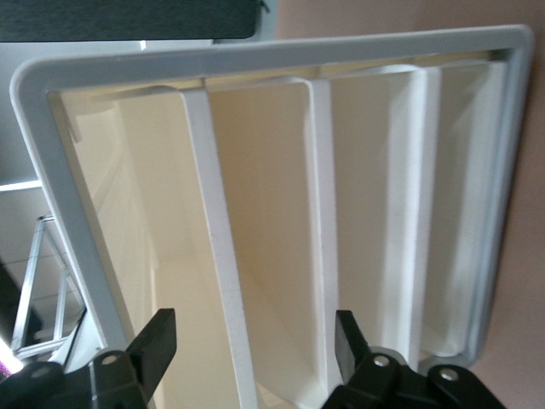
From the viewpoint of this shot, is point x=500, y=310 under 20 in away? yes
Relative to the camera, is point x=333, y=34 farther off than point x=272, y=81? yes
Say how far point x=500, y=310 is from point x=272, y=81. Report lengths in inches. Best guess: 10.5 in.
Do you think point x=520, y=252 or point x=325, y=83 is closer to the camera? Point x=325, y=83 is closer to the camera.
